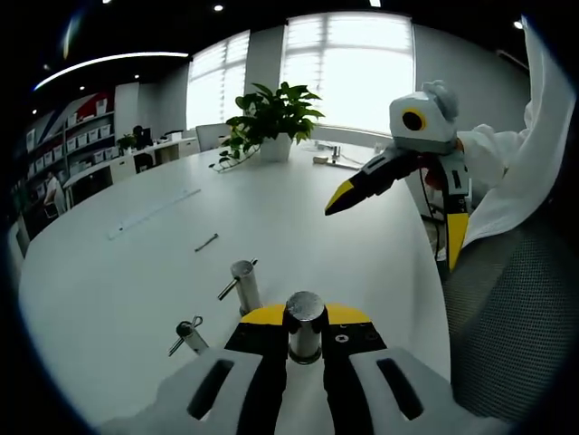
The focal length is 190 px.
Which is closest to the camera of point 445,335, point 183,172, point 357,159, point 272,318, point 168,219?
point 272,318

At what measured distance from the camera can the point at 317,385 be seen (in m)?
0.12

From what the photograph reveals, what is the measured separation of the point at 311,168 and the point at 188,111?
399.4 centimetres

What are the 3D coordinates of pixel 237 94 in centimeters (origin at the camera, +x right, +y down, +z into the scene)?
(-105.9, -208.7, 254.2)

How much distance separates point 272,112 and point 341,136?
172.0 centimetres

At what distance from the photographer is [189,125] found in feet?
10.51

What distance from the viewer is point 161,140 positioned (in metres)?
2.61

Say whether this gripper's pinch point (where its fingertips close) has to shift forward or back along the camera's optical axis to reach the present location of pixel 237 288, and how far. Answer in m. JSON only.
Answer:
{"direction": "forward", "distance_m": 0.038}

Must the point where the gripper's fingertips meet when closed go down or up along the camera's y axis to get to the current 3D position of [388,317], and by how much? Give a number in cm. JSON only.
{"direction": "down", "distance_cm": 4.9}

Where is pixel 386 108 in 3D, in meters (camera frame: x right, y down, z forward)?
(1.017, -1.343, 1.835)

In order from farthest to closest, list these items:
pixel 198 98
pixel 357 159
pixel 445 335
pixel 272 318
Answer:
pixel 198 98 → pixel 357 159 → pixel 445 335 → pixel 272 318

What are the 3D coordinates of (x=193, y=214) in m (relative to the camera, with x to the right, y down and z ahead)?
(-0.228, -0.014, 0.357)

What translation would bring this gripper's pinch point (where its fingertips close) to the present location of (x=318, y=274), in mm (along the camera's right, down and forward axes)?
(19, 10, 124)

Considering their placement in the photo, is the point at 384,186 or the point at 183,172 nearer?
the point at 384,186

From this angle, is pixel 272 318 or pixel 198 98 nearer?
pixel 272 318

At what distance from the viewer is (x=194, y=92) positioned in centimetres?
281.9

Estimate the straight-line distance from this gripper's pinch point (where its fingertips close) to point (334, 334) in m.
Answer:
0.05

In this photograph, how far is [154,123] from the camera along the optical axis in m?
3.46

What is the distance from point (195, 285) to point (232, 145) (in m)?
0.63

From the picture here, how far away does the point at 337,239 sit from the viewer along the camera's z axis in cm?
30.9

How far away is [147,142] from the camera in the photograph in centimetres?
235.4

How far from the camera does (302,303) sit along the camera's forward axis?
0.314 feet

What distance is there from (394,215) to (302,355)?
37.7 centimetres

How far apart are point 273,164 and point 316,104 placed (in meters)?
1.92

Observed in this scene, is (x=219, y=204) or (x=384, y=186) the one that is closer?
(x=384, y=186)

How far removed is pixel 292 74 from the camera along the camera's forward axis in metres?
2.06

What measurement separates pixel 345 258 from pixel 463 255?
198 millimetres
